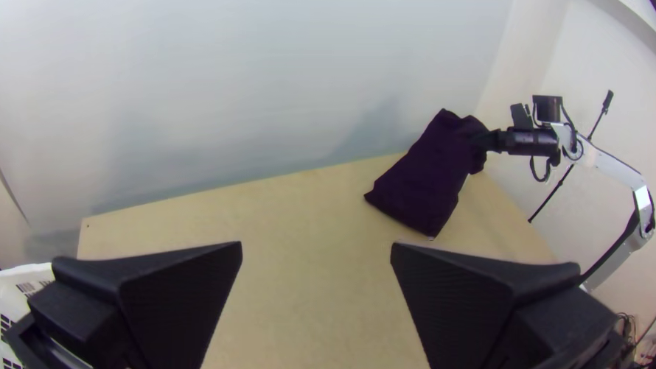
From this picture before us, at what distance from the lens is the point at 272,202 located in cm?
54.4

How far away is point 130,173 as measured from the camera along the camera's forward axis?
517 mm

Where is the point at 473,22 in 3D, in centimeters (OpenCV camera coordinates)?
(54.8, -59.6, 68.4)

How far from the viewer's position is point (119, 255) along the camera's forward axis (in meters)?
0.360

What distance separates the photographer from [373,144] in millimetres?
889

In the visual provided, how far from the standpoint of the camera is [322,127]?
0.733 metres

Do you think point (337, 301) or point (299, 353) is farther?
point (337, 301)

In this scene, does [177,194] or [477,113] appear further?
[477,113]

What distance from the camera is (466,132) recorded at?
48.2 centimetres

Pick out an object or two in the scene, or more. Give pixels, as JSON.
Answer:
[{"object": "dark t-shirt", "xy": [430, 176]}]

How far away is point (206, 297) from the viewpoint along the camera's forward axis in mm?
74

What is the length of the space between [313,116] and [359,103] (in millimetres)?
151

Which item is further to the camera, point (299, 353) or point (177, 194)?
point (177, 194)

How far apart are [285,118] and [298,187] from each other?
0.643 ft

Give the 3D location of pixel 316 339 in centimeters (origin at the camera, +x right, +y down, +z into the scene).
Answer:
(-1.5, 24.8, 35.1)

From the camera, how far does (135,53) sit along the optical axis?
35.5cm

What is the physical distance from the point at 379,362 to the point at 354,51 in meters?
0.692

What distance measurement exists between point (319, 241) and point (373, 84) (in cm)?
48.6
